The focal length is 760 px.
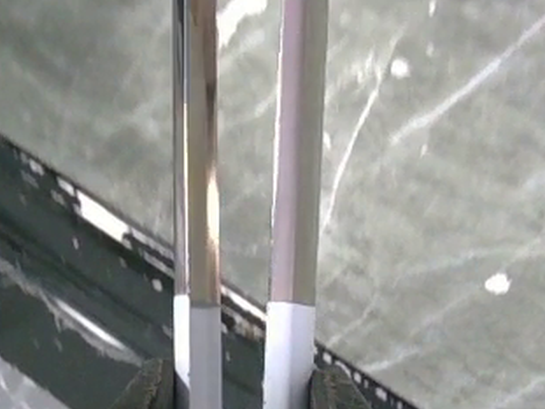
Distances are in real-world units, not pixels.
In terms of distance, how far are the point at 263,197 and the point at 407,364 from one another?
0.108 m

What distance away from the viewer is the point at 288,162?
0.449ft

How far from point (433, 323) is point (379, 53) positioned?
12.7 cm

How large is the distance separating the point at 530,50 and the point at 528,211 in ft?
0.225

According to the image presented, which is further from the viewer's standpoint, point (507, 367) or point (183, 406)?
point (507, 367)

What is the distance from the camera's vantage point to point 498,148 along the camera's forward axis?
33.7 cm

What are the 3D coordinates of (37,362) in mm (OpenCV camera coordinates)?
(-136, 92, 436)

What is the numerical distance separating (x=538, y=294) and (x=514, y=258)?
1.9cm

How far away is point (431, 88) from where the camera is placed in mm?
345

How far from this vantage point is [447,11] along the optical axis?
339 mm

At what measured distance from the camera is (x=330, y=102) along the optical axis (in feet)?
1.191

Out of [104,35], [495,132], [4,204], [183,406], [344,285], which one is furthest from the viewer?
[4,204]

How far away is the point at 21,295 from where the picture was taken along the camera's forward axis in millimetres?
434

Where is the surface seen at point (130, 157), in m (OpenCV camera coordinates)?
(-0.074, -0.024, 0.405)

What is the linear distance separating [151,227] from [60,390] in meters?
0.115

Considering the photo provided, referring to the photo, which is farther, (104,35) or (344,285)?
(104,35)

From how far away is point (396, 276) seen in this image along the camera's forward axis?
35.9 centimetres

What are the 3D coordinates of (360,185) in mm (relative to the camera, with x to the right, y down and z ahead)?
(42, -8, 362)

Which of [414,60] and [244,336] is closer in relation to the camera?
[414,60]

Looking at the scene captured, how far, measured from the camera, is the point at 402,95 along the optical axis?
350 millimetres

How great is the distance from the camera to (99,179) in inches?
16.28

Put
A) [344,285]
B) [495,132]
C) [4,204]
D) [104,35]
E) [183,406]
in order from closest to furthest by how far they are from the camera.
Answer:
[183,406]
[495,132]
[344,285]
[104,35]
[4,204]

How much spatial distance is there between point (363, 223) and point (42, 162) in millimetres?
184
